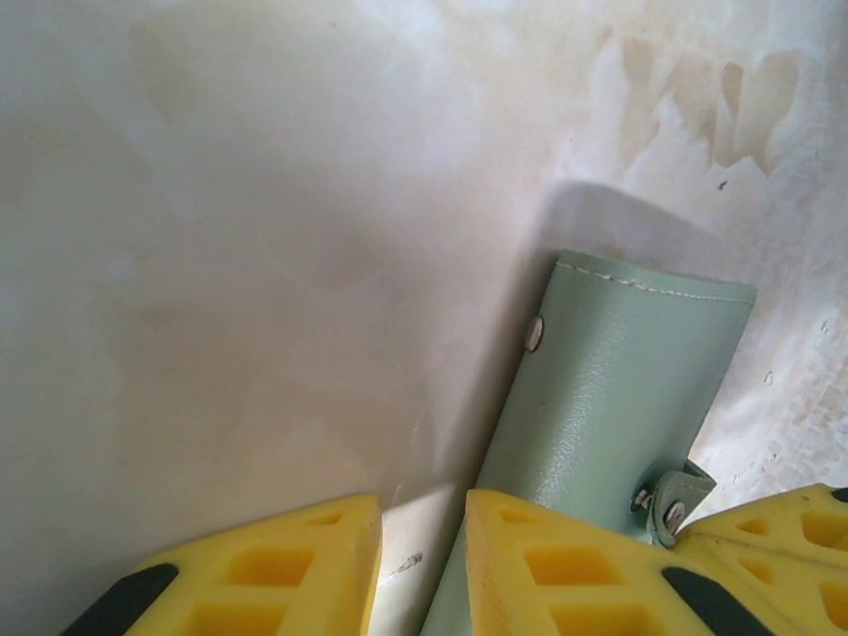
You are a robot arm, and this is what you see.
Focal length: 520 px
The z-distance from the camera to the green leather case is 0.09 m.
